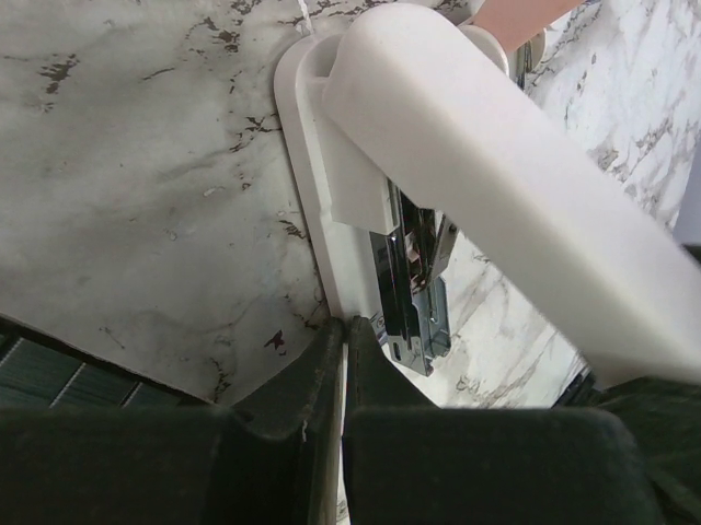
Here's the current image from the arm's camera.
Q: Estimate, in the real 3D scene, the distance from the surface at [250, 406] to the surface at [525, 107]. Roughly is fine.
A: ~8 centimeters
Q: Estimate, in the real 3D scene, the distance from the surface at [56, 500] to the surface at [174, 337]. Roughly is fine.
A: ~9 centimeters
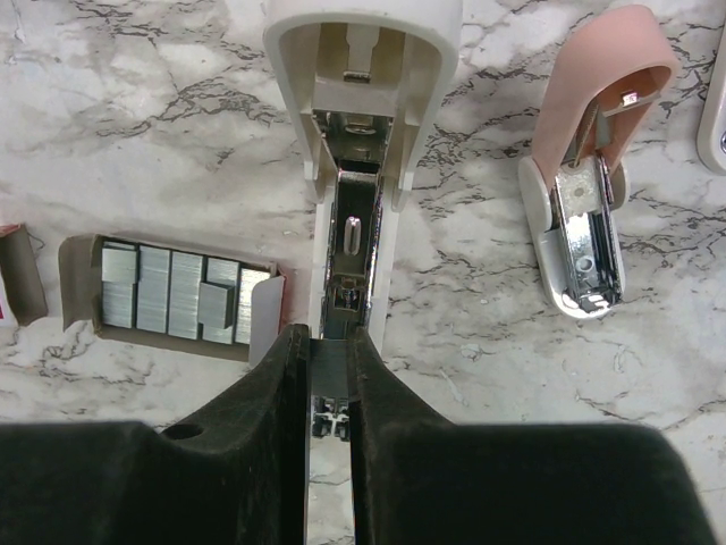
Q: Estimate, in the real 3D scene, the distance from the surface at [530, 35] to the surface at [718, 263]. Roughly is fine.
A: ~11 centimeters
Q: Estimate, in the real 3D scene, the distance from the surface at [93, 401] to the surface at [593, 38]. Roughly is fine.
A: ~22 centimeters
